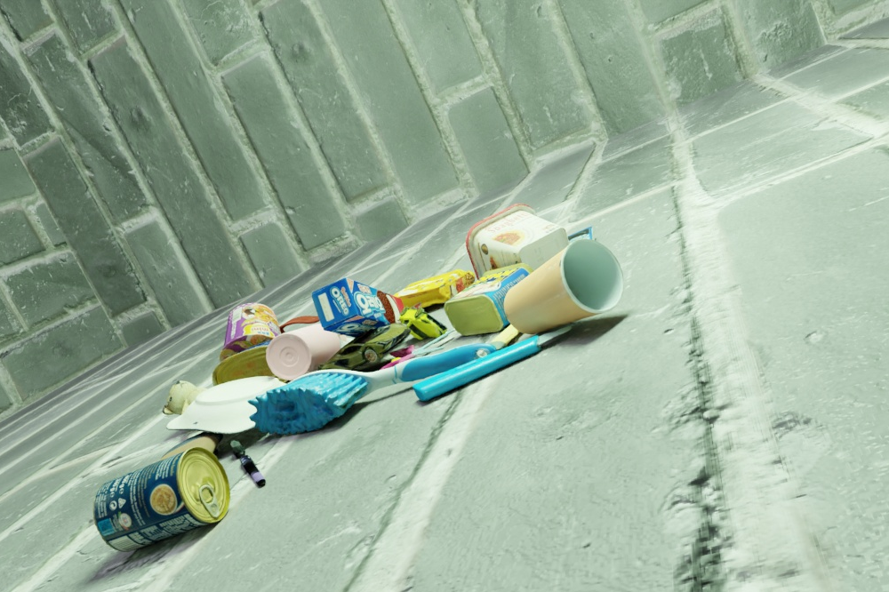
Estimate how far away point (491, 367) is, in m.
0.844
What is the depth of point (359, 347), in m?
1.080
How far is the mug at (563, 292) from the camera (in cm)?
86.2
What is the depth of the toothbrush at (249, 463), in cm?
91.4
